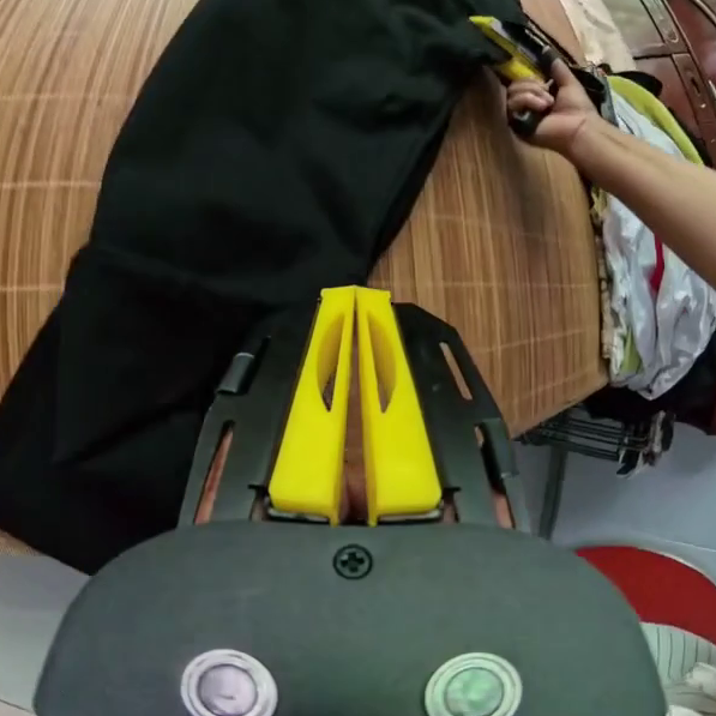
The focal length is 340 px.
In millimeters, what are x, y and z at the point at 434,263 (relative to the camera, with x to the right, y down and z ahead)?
(91, -109, 380)

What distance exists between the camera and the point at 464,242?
40.4cm

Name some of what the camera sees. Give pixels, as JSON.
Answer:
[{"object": "bamboo mat", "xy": [12, 73]}, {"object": "dark wooden cabinet", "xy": [709, 61]}, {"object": "black pants", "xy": [251, 191]}]

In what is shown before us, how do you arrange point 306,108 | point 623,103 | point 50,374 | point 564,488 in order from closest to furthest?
point 50,374
point 306,108
point 623,103
point 564,488

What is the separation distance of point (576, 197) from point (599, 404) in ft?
2.41

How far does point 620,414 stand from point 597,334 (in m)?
0.52

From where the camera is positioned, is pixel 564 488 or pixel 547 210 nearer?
pixel 547 210

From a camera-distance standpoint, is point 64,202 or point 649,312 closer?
point 64,202

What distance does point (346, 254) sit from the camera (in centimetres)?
29.0

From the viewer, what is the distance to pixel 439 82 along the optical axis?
12.52 inches

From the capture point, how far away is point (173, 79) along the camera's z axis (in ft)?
0.60

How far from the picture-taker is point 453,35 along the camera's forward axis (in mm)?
298

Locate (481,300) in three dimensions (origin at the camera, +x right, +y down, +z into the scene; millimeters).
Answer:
(164, -73, 426)

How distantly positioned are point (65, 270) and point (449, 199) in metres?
0.42

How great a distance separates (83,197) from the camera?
0.20m

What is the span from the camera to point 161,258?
217 millimetres

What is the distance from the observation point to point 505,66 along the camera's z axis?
318 millimetres

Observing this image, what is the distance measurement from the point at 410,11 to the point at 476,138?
206 millimetres
